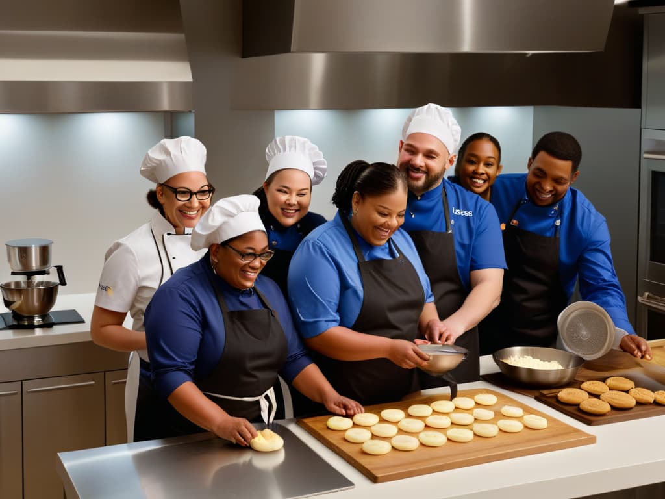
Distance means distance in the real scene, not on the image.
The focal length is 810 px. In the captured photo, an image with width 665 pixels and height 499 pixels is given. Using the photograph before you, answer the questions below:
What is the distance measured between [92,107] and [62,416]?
4.01ft

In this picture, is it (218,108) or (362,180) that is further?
(218,108)

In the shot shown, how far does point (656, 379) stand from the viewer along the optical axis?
2.35m

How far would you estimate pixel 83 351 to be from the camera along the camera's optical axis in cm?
316

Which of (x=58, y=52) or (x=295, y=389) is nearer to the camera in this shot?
(x=295, y=389)

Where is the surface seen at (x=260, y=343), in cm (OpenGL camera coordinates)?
(-18, -23, -201)

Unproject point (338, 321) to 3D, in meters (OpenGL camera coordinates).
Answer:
(0.02, -0.19, -2.14)

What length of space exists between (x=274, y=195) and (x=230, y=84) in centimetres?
103

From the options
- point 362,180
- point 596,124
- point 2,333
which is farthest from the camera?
point 596,124

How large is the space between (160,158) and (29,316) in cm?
115

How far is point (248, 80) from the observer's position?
3.43m

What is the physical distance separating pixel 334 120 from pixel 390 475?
8.33 feet

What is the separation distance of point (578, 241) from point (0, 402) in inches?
87.3

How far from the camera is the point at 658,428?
6.70ft

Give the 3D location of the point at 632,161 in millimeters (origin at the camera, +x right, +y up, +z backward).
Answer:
(1413, 415, -3832)

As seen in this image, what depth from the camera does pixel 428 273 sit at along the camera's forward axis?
258cm

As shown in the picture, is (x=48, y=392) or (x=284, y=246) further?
(x=48, y=392)

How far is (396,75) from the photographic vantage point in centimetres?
371

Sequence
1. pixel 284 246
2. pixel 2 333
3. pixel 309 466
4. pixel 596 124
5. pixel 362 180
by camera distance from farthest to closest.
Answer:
pixel 596 124
pixel 2 333
pixel 284 246
pixel 362 180
pixel 309 466

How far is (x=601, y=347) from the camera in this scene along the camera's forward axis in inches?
95.9

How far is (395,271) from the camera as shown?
2.24m

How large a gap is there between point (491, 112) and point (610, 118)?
2.18 ft

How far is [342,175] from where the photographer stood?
92.1 inches
